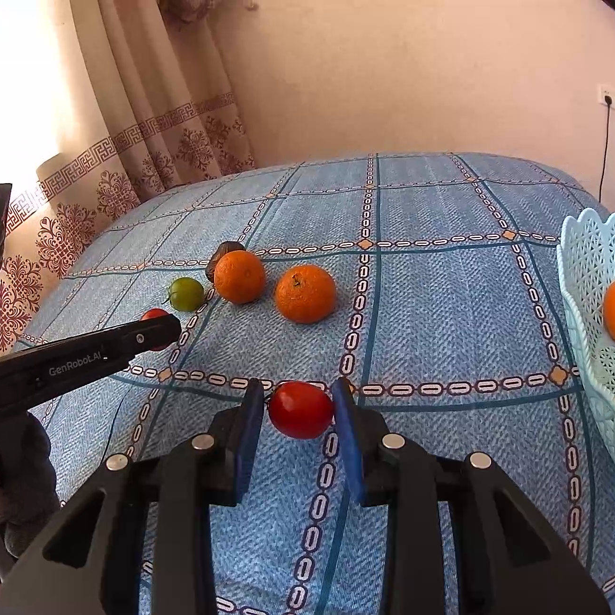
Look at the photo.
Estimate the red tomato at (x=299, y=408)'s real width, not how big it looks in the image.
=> 2.7 centimeters or so.
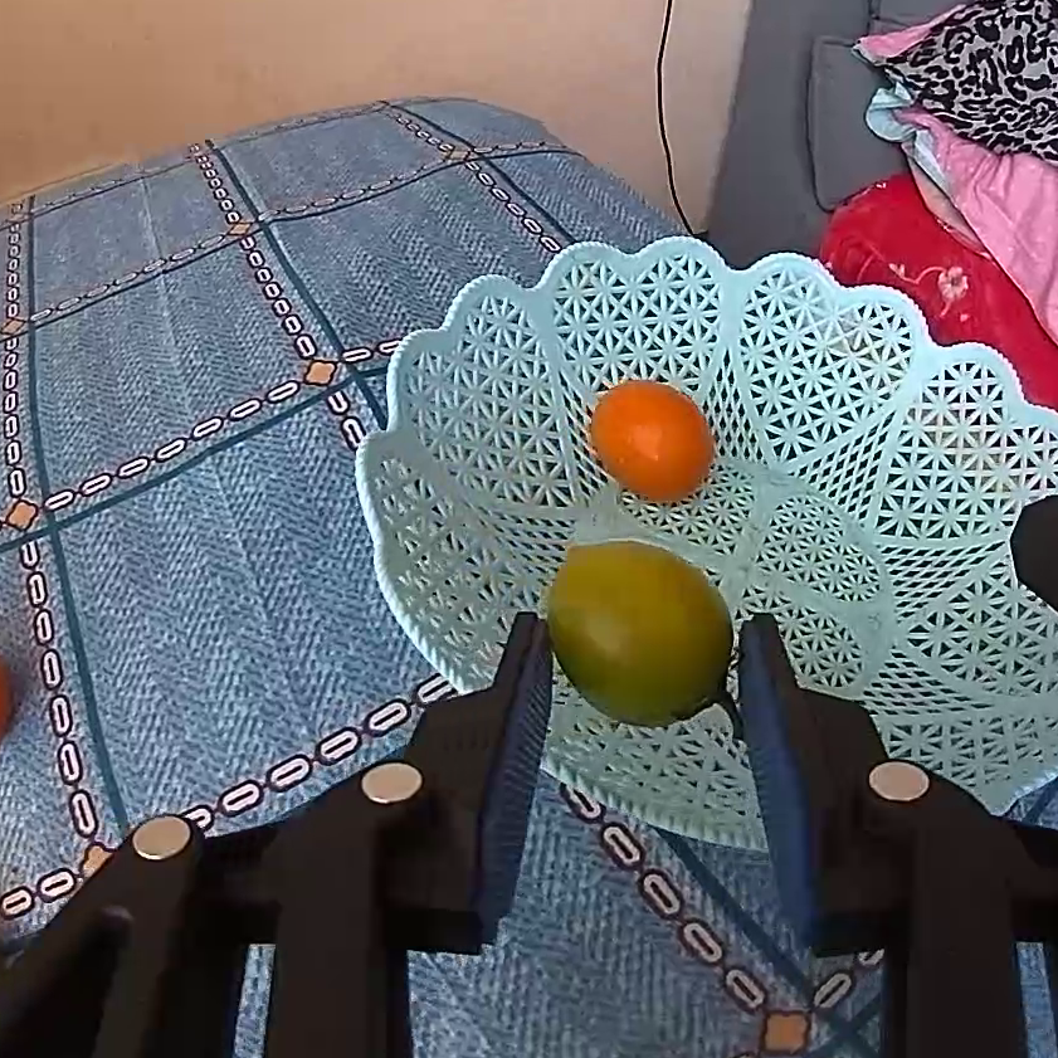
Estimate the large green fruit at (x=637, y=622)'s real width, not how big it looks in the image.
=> 2.7 centimeters or so.
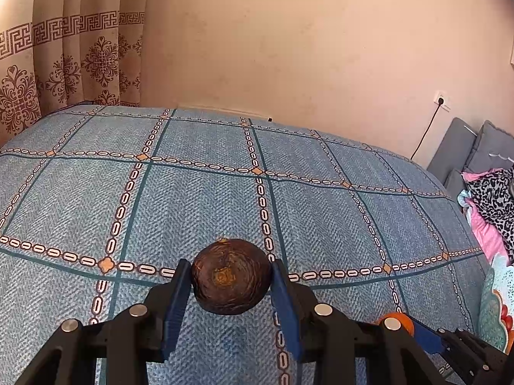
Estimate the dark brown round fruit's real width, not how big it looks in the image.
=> 3.9 centimeters or so.
